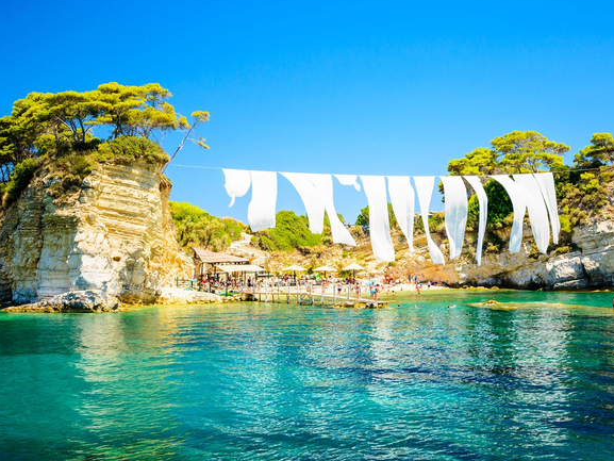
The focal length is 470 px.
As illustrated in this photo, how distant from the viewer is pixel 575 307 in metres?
24.2

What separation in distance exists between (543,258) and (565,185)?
292 inches

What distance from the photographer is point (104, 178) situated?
86.2ft

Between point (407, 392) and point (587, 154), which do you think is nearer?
point (407, 392)

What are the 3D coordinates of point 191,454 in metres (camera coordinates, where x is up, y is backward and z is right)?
(-3.01, -6.33, -1.55)

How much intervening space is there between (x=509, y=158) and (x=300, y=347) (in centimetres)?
3860

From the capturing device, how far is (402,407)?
814 cm

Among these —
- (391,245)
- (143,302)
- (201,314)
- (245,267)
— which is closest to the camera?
(391,245)

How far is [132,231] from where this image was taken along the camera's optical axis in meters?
26.9

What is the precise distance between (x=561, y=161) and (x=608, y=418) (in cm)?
4428

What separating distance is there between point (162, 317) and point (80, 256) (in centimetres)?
602

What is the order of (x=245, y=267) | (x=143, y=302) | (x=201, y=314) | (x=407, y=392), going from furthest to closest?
(x=245, y=267) > (x=143, y=302) > (x=201, y=314) > (x=407, y=392)

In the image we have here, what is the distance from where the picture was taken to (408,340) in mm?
15590

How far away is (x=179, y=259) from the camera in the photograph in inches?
1354

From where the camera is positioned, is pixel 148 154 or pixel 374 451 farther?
pixel 148 154

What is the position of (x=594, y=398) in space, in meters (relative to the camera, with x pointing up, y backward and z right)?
(-3.03, -8.27, 5.17)

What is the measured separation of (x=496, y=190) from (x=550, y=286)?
1014 cm

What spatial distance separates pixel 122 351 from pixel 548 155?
43.9 m

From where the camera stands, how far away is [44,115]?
29214 millimetres

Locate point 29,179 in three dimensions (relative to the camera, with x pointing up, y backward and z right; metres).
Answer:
(3.37, -31.97, -18.42)

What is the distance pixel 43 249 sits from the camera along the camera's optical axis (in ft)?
86.5

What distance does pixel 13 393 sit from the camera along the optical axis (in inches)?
378

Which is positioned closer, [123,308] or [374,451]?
[374,451]
